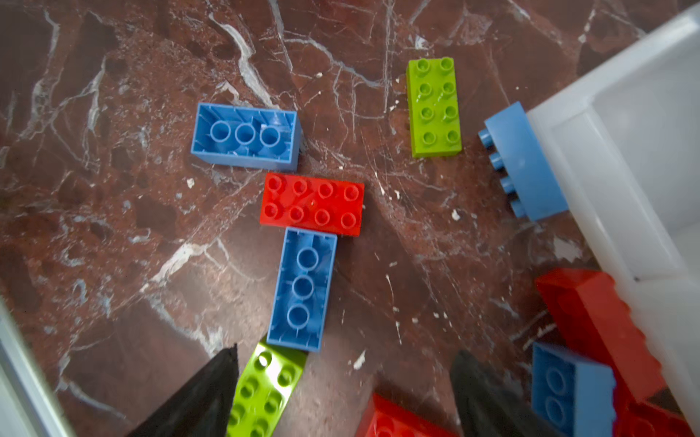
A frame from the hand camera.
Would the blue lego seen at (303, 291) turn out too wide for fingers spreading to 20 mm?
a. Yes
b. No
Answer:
a
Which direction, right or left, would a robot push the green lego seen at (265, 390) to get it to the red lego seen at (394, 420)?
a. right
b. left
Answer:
a
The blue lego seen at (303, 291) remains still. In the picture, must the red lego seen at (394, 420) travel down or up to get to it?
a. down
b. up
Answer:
b
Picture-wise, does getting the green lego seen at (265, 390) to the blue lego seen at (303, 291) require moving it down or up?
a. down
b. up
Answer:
b
